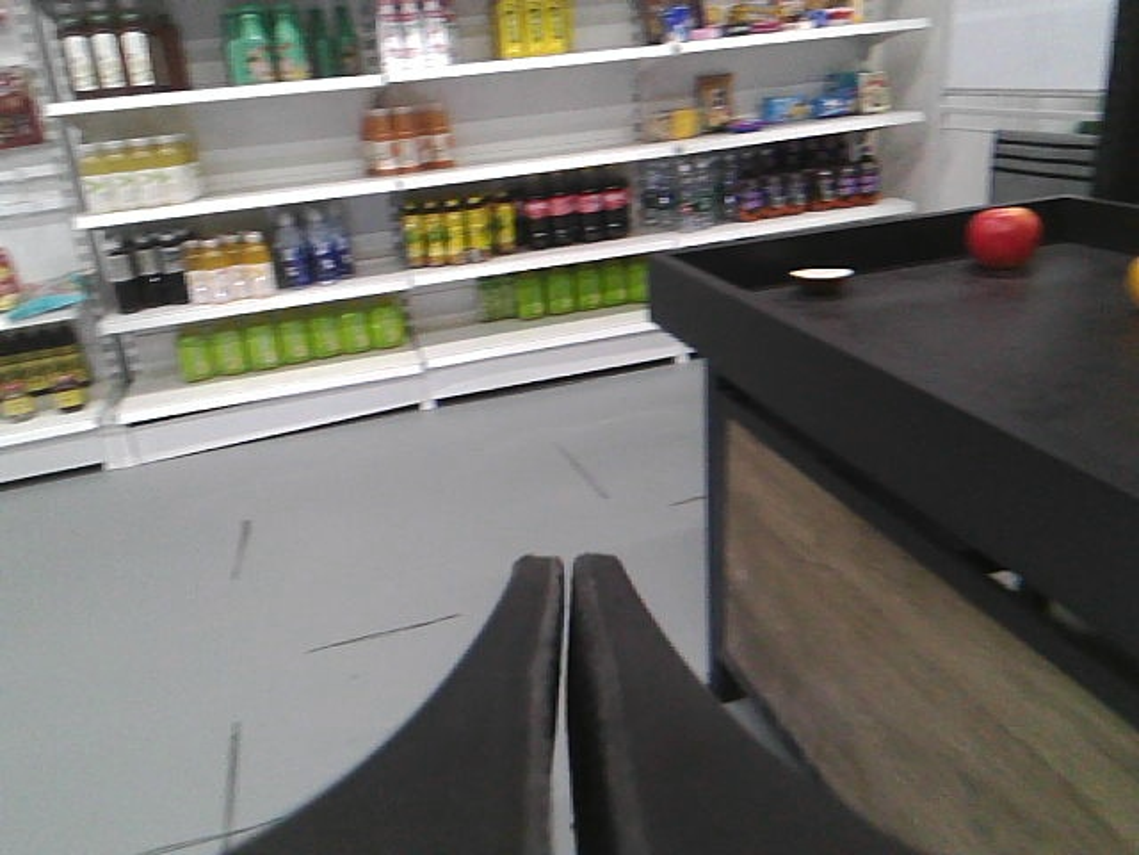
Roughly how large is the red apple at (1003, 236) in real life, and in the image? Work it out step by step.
Physical size ~ 8.6 cm
Opposite edges: (1003, 207), (1003, 268)
Size in pixels = 268 - 207 = 61 px
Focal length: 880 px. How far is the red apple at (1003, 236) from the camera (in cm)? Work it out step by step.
Depth = focal length * physical size / size in pixels = 880 * 8.6 / 61 = 124.1 cm
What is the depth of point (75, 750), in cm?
151.4
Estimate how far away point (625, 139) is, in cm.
319.9
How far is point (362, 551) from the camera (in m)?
2.05
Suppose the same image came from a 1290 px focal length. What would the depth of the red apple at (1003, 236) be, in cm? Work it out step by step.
Depth = focal length * physical size / size in pixels = 1290 * 8.6 / 61 = 181.9 cm
